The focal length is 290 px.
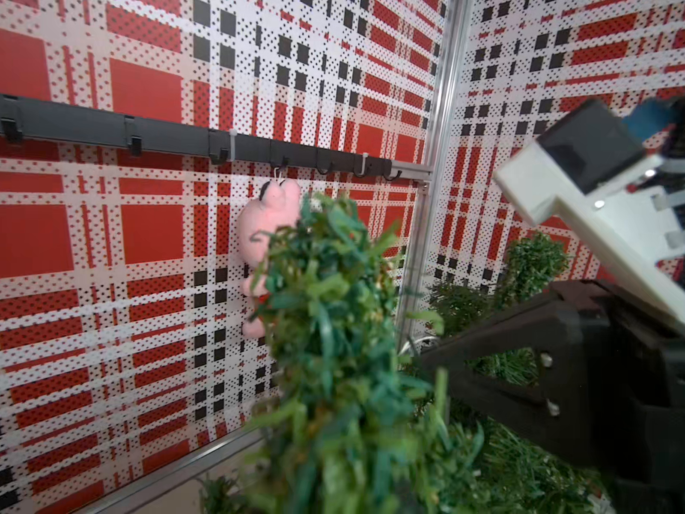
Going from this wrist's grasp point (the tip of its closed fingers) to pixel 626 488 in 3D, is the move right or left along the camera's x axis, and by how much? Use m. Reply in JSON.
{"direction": "right", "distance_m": 0.110}

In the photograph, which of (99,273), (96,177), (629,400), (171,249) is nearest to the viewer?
(629,400)

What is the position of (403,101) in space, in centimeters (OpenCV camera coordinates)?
(12.1, -29.2, 58.3)

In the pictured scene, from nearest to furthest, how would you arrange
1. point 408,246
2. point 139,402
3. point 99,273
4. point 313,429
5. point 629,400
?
point 313,429 < point 629,400 < point 99,273 < point 139,402 < point 408,246

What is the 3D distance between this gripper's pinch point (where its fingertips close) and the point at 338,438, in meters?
0.03

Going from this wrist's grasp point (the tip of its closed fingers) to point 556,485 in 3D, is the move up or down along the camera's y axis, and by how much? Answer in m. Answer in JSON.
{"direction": "down", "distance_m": 0.133}

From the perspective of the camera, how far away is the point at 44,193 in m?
0.28

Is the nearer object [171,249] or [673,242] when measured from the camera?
[673,242]

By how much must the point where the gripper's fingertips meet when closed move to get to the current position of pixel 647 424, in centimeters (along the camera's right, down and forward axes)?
(10.8, 0.4, 0.8)

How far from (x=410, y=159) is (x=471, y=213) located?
174 mm

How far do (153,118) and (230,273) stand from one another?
0.22 m

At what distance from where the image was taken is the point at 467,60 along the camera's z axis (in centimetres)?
62.1

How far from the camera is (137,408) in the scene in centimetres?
41.3

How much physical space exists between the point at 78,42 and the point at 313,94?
0.28 meters

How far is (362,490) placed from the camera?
0.194 ft

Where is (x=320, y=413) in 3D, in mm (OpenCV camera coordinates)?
(-6, 38, 76)

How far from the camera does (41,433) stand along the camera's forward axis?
341 millimetres

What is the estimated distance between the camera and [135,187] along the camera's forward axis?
1.078 feet

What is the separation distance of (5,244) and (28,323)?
0.282 ft

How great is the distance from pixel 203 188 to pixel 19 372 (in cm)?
28.0

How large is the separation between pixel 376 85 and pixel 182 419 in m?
0.63

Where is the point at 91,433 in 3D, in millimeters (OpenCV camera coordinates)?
(-341, 224, 380)

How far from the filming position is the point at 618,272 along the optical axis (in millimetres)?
131

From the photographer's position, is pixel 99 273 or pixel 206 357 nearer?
pixel 99 273

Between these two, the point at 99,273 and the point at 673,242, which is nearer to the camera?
the point at 673,242

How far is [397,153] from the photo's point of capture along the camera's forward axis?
61.5 centimetres

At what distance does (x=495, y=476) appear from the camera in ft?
0.82
